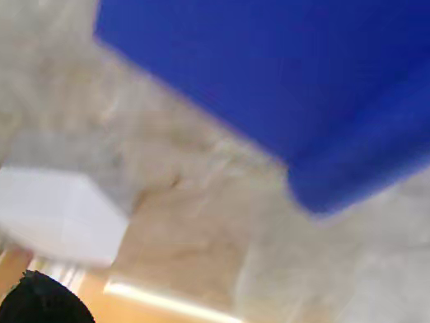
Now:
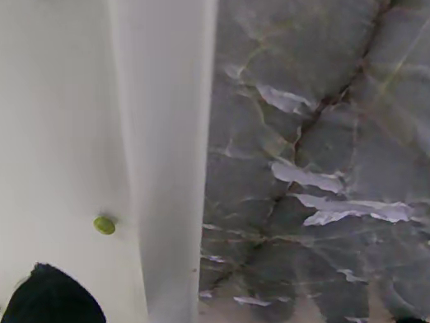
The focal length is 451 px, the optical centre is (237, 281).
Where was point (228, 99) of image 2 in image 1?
out of view
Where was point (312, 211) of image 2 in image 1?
out of view
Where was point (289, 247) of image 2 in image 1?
out of view
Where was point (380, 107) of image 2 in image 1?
out of view
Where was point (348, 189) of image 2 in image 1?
out of view
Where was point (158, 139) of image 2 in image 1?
out of view
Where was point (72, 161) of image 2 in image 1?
out of view
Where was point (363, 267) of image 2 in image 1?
out of view
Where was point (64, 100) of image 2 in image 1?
out of view
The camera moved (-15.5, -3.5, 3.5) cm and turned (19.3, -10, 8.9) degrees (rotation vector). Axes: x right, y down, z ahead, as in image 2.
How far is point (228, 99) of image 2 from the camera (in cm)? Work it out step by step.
Match in image 1: out of view, so can't triangulate
Depth by eye: about 9.4 cm
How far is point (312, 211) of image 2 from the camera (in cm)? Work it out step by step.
Match in image 1: out of view, so can't triangulate
Depth by eye: about 11.7 cm
